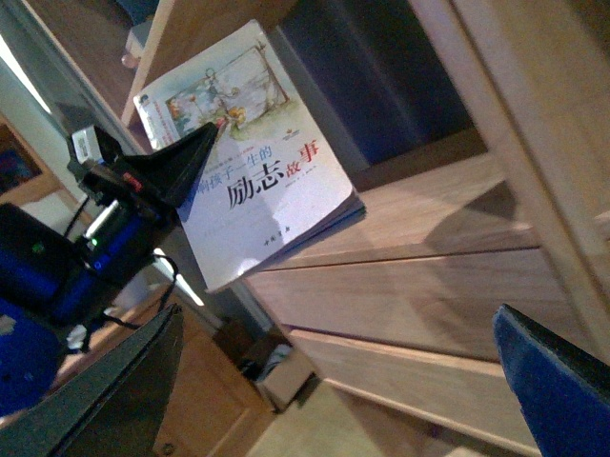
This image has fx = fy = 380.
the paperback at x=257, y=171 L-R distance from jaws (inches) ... 2 to the left
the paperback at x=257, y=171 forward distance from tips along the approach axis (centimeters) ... 20
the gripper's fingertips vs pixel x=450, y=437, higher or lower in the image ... higher
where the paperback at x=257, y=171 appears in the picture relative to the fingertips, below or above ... above
